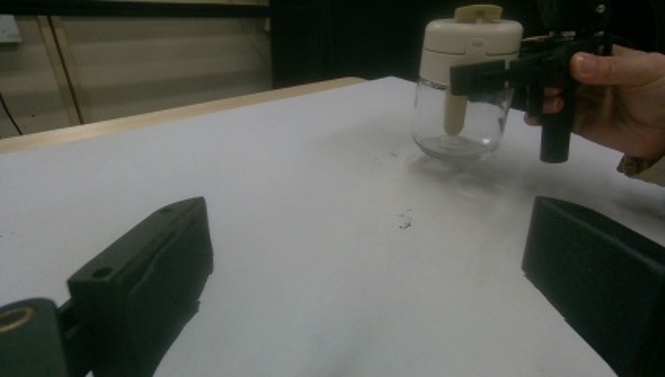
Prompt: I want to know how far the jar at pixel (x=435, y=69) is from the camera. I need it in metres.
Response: 0.292

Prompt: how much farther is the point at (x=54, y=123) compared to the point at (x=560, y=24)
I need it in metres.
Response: 0.959

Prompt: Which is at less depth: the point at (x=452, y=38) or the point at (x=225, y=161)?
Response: point at (x=452, y=38)

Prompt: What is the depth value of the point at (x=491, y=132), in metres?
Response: 0.300

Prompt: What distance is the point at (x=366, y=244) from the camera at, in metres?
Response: 0.247

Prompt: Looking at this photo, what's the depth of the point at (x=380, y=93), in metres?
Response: 0.597

